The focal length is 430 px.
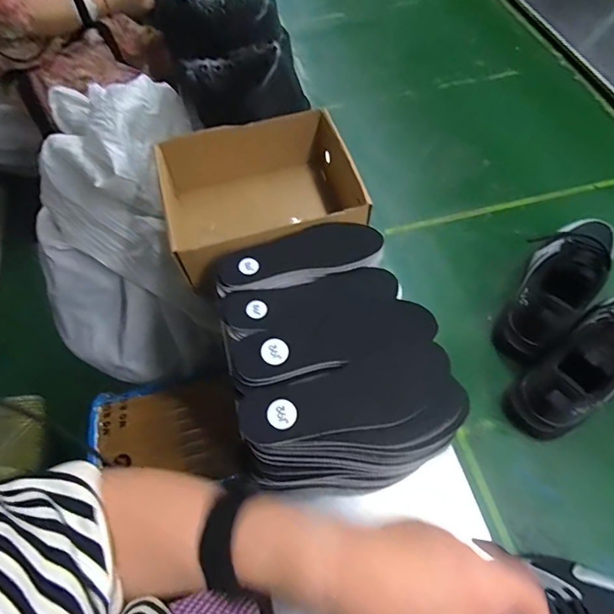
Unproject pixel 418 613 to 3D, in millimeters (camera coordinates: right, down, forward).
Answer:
(54, 149, 205)

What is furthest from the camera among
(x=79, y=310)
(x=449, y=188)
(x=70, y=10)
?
(x=70, y=10)

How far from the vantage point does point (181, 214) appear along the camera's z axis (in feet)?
2.141

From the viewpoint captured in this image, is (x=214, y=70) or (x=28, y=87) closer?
(x=214, y=70)

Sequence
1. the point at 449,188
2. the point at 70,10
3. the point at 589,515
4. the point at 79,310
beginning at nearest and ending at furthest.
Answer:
1. the point at 589,515
2. the point at 449,188
3. the point at 79,310
4. the point at 70,10

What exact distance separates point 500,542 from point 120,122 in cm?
77.4

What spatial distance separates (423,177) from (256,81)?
1.038 feet

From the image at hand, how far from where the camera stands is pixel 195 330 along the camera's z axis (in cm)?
78.7

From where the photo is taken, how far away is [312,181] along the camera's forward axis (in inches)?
28.03

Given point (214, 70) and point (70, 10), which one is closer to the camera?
point (214, 70)

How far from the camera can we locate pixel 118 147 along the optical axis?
664 millimetres

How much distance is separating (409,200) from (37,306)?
117.9 centimetres

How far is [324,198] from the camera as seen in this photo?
2.328 feet

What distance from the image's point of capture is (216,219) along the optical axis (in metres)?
0.669

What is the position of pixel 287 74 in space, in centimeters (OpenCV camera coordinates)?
(-2.9, -34.7, 63.8)

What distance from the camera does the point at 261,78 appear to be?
2.040 ft

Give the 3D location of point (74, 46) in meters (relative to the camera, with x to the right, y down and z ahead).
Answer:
(-0.559, -0.626, 1.031)

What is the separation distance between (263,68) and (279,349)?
1.396 ft

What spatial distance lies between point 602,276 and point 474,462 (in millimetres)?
271

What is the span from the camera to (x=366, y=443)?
399mm

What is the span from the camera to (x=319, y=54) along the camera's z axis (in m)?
0.928

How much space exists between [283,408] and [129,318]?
1.664ft

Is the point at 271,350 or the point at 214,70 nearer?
the point at 271,350
